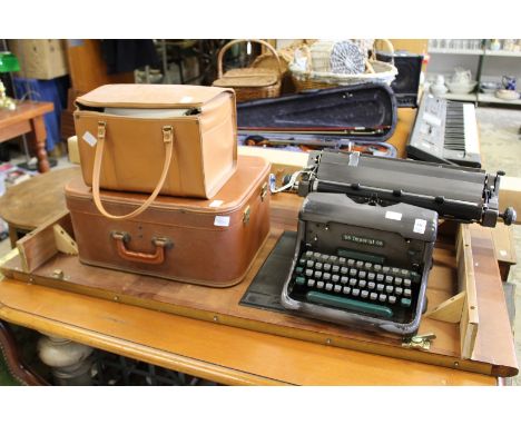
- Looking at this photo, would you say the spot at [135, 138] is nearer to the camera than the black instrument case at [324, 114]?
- Yep
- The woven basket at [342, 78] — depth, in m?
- 2.762 meters
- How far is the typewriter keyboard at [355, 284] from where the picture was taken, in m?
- 1.735 meters
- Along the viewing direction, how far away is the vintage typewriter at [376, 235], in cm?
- 172.8 centimeters
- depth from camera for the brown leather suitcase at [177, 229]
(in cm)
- 181.1 centimeters
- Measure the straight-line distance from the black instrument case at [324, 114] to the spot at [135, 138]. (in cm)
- 116.9 centimeters
